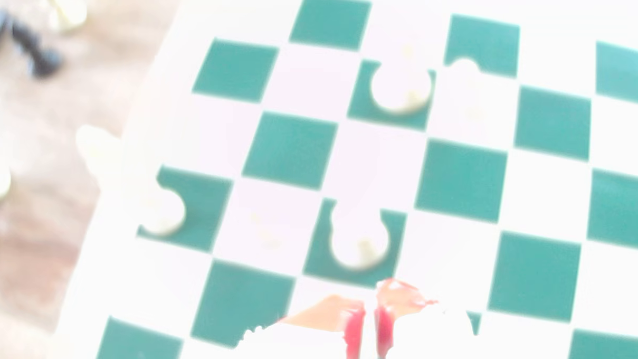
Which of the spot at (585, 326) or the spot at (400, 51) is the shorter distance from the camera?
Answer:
The spot at (585, 326)
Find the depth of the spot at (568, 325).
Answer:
0.236 meters
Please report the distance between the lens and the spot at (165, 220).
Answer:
0.265 meters
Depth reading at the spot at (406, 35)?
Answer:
0.299 meters
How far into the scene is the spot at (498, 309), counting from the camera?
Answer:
0.243 meters
